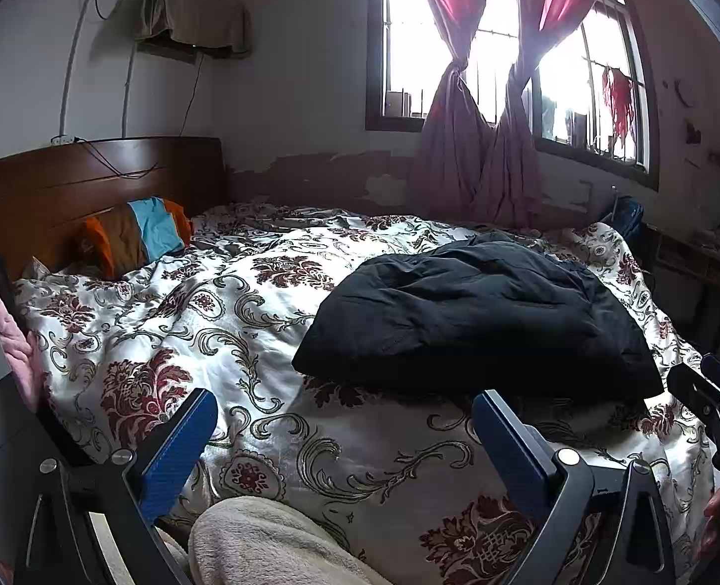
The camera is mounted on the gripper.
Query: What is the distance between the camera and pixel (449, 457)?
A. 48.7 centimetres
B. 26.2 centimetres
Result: B.
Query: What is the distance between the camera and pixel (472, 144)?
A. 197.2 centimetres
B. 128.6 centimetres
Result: B.
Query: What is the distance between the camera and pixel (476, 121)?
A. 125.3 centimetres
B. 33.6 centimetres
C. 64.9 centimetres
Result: A.
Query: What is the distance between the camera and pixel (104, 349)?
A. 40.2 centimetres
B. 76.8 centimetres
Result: A.
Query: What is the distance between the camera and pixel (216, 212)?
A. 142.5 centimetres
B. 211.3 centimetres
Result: A.
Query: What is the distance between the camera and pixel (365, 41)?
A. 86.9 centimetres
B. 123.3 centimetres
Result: B.
